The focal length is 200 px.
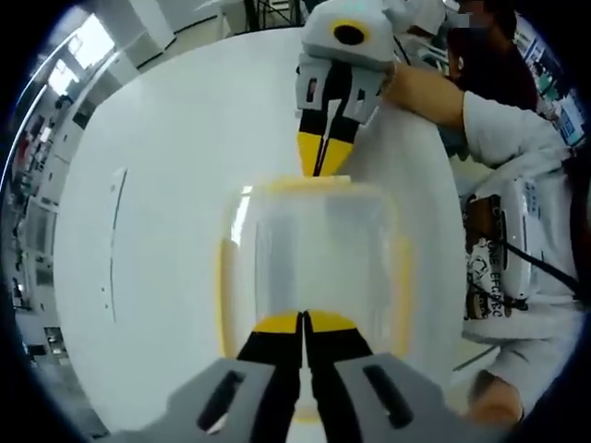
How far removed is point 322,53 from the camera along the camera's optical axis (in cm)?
13.1

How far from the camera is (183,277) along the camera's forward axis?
0.699 feet

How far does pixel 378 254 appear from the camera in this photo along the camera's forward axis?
0.681 ft

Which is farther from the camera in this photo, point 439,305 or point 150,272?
point 150,272

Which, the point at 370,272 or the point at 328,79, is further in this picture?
the point at 370,272

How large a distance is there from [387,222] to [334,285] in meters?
0.10

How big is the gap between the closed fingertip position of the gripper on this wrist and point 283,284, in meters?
0.09

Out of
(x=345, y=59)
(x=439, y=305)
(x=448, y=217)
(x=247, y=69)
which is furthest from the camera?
(x=247, y=69)

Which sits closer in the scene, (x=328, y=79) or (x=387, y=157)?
(x=328, y=79)

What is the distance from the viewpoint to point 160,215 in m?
0.23

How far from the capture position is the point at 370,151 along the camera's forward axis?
237 millimetres

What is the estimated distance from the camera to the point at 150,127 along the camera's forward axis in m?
0.28

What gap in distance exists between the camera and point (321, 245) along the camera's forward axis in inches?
8.41

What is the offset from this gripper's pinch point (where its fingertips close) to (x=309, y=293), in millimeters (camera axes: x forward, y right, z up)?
(78, 13, -30)

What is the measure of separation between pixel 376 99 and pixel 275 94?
7.52 inches

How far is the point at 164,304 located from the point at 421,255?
0.34 metres

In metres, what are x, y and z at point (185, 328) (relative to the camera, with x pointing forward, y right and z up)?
(0.197, -0.153, -0.143)

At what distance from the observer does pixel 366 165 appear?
0.763ft

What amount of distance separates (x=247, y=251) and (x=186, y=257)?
0.09m

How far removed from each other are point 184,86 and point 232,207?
0.35 meters

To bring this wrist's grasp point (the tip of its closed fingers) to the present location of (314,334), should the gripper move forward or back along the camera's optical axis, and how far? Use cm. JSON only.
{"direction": "back", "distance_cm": 4.6}

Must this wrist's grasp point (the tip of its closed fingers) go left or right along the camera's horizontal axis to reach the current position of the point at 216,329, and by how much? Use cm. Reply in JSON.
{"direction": "left", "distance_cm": 10.0}

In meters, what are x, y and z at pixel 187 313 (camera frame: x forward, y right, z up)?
(0.202, -0.146, -0.120)

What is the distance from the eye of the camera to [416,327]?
7.18 inches

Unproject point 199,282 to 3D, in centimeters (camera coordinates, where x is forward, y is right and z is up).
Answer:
(21.1, -12.6, -7.8)

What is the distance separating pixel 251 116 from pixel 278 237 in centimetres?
19.0

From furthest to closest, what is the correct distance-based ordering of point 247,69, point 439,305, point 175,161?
point 247,69 → point 175,161 → point 439,305
